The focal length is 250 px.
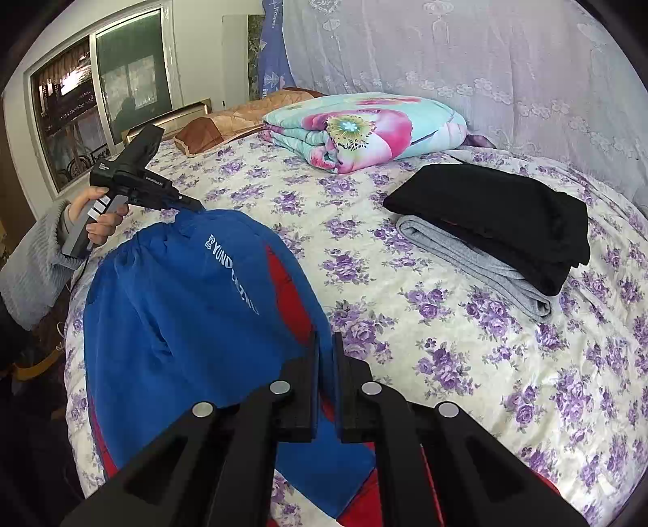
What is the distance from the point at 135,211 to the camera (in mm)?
405

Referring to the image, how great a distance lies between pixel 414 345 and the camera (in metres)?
0.215

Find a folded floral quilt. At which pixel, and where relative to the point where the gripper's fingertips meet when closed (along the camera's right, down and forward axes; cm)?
(365, 130), offset (7.1, -30.7, 27.1)

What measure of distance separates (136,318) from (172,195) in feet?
0.563

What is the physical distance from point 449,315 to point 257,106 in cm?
89.8

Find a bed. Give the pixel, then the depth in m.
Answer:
[466,337], 0.215 m

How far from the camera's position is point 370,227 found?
0.343 m

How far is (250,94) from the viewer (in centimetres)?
136.6

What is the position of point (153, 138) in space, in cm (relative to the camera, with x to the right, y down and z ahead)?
(-24.5, -19.7, 24.9)

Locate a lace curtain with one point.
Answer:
(466, 61)

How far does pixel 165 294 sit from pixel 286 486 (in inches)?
8.38

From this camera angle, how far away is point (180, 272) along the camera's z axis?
0.824 feet

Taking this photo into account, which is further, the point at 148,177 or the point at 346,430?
the point at 148,177

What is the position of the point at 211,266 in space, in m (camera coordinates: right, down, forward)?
(-0.124, -0.011, 0.248)

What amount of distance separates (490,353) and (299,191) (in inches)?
13.95

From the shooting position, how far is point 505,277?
0.247m

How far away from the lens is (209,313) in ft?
0.712

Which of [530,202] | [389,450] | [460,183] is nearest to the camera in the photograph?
[389,450]

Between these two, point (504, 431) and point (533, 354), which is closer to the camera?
point (504, 431)

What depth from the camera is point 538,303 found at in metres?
0.223
